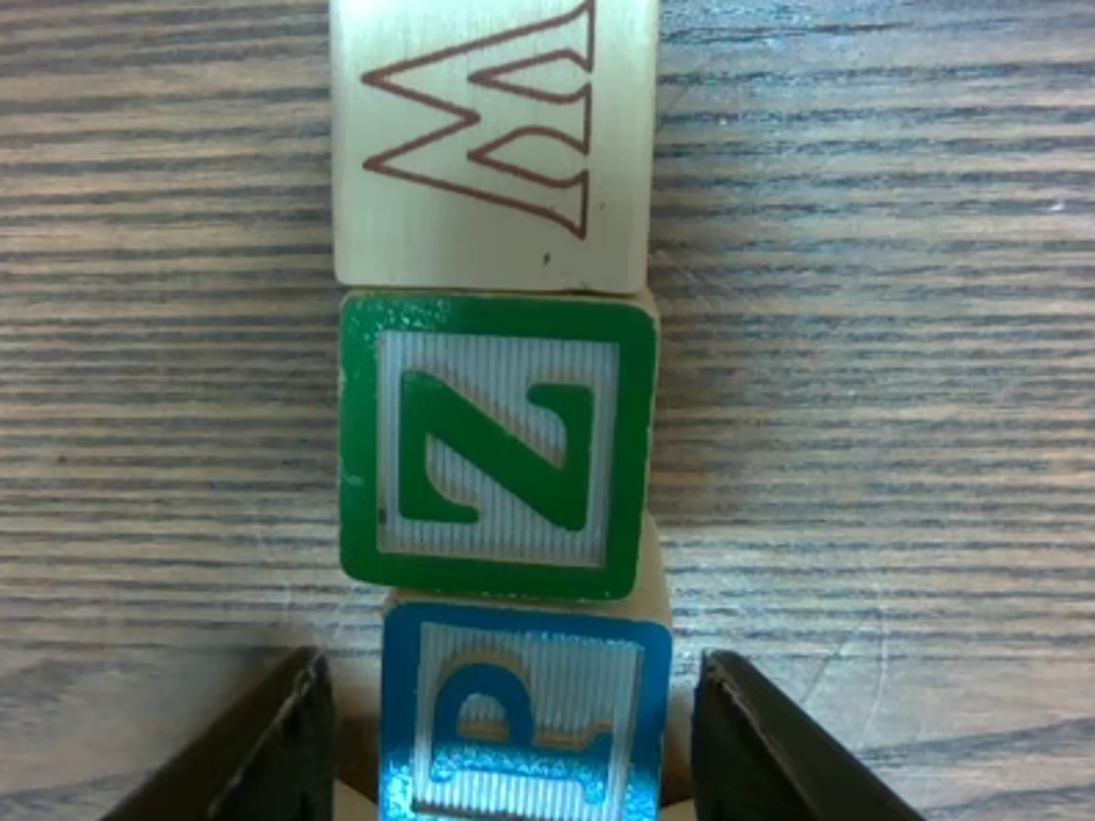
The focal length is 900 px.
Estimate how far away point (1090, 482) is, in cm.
11.3
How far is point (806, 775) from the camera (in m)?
0.066
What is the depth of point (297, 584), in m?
0.126
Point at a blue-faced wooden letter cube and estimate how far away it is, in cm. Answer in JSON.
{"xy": [526, 689], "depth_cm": 9.3}
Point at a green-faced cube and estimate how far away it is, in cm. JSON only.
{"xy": [496, 385], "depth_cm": 8.5}
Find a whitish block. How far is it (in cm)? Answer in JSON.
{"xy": [496, 34], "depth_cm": 7.8}
